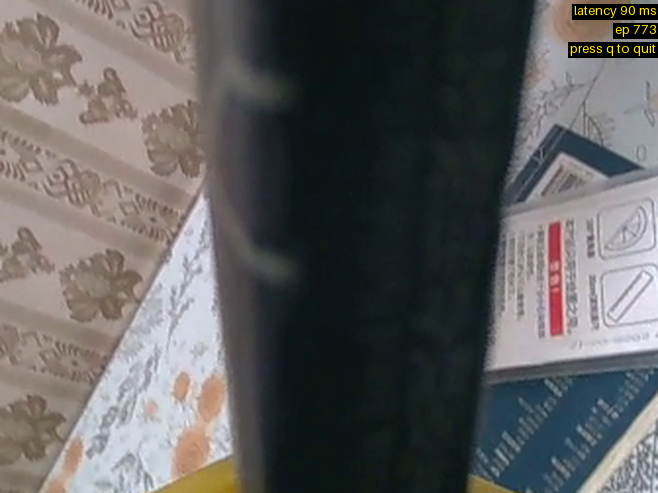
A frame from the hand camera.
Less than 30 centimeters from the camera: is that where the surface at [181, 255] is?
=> No
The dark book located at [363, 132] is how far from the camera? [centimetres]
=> 3.6 centimeters
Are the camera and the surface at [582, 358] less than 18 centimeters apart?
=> No
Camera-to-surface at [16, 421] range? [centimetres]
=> 64.4 centimeters
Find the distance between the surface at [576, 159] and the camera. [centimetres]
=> 37.3 centimeters
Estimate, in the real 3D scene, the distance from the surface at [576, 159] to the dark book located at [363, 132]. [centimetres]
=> 35.9 centimeters
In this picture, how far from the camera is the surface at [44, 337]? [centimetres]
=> 63.2 centimeters
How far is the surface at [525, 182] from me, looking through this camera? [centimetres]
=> 39.1 centimeters
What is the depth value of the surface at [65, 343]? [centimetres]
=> 64.3 centimeters
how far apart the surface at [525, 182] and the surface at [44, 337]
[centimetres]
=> 42.8 centimeters
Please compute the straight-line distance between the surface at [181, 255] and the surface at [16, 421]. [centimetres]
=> 20.6 centimeters
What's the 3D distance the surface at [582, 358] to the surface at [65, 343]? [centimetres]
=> 46.3 centimeters
